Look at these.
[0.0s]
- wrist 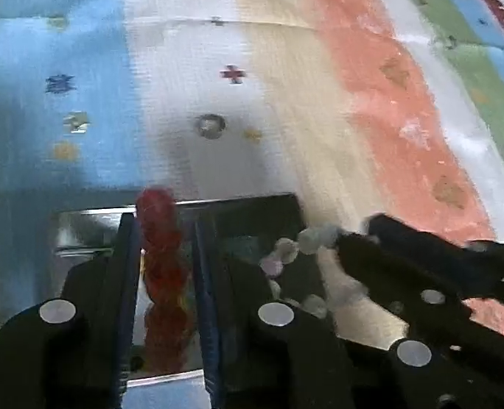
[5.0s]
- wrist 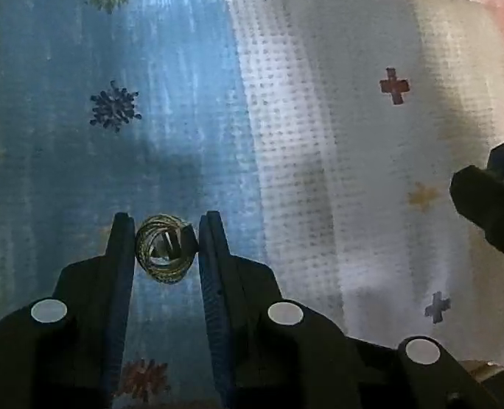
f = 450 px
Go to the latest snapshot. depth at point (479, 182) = 14 cm
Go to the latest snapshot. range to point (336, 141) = 21 cm
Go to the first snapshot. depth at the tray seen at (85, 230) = 23 cm
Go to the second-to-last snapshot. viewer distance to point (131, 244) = 11 cm
